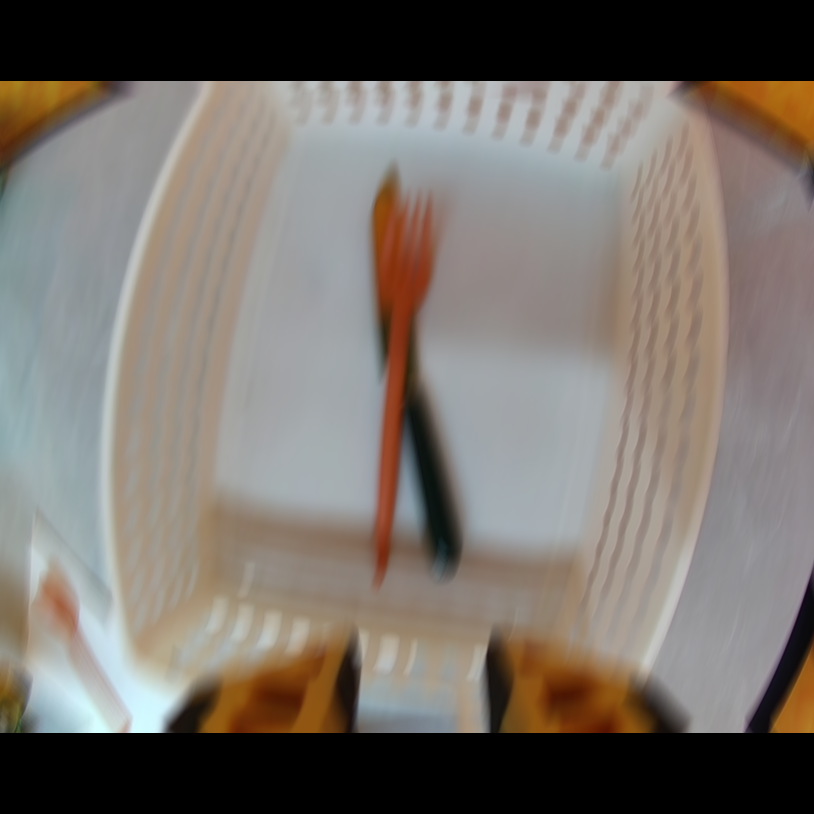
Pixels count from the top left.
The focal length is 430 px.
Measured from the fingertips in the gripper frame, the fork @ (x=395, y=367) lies 10 millimeters to the left, 23 millimeters up and 124 millimeters forward.
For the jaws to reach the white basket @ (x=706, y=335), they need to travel 98 millimeters to the right, 60 millimeters up and 61 millimeters forward.
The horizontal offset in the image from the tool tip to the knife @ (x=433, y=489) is 7 millimeters to the right.
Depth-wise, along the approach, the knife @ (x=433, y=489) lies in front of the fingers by 102 millimeters.
